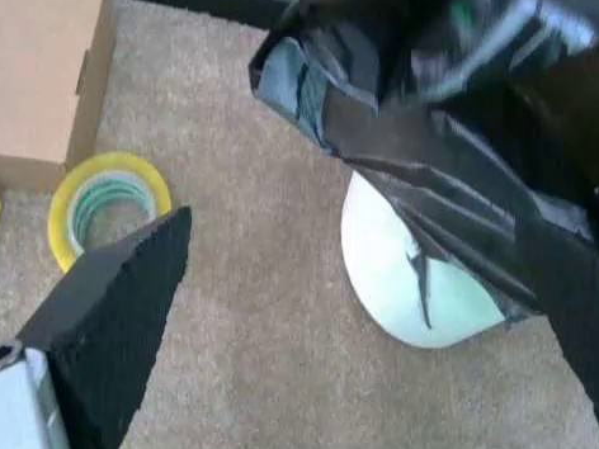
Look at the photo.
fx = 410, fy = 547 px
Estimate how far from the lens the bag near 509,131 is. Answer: About 22.3 cm from the camera.
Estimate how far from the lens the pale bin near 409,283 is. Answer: About 39.1 cm from the camera.
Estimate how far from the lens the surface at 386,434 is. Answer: About 45.4 cm from the camera.
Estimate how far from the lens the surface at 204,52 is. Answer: About 57.8 cm from the camera.
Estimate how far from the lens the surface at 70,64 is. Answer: About 46.9 cm from the camera.
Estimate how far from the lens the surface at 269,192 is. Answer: About 52.6 cm from the camera.
